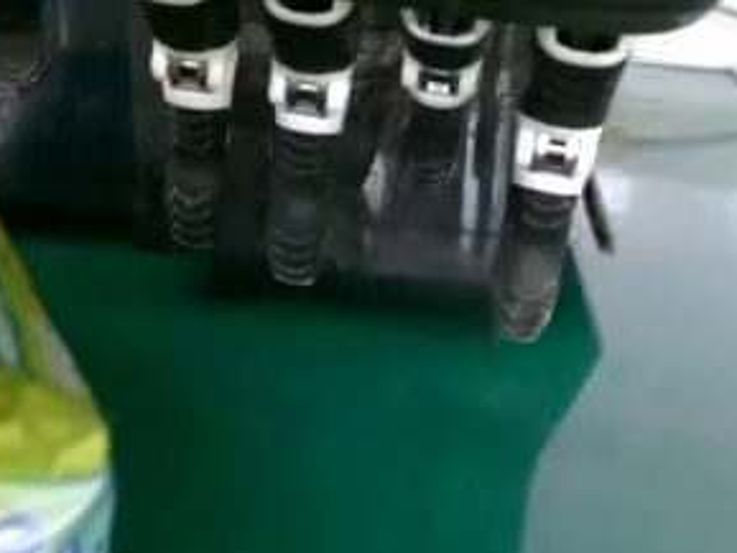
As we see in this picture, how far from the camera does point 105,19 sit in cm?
25.4

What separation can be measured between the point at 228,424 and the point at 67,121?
0.422 feet

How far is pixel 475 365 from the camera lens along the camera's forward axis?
221 millimetres

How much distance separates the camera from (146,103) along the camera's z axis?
25.4 centimetres

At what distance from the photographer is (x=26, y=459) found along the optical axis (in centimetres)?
10.0

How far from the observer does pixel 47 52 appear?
26.8 cm

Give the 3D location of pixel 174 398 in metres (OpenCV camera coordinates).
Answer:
(-0.042, 0.027, 0.200)

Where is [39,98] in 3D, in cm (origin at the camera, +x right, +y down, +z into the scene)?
(-10.1, -5.3, 27.2)

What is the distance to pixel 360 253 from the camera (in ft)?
0.789

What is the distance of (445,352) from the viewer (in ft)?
0.738

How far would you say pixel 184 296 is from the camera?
244 millimetres

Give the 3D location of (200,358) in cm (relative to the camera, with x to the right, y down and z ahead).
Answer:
(-3.9, 1.9, 21.6)

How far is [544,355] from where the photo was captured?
0.225 metres
